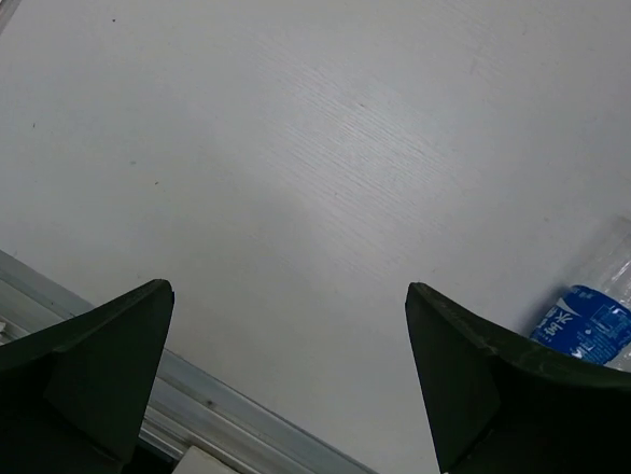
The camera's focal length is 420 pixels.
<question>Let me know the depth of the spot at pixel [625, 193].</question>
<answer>42.2 cm</answer>
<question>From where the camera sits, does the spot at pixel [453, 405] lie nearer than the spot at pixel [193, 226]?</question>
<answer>yes</answer>
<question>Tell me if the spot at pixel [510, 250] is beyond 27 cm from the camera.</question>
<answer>yes</answer>
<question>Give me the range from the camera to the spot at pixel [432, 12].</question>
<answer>39.3 cm</answer>
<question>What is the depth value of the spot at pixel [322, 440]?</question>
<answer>41.4 cm</answer>
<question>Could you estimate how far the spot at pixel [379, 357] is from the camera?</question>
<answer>41.3 cm</answer>
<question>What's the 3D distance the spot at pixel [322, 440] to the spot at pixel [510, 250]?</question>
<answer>26.2 cm</answer>
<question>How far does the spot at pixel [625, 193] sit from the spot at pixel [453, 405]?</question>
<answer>42.6 cm</answer>
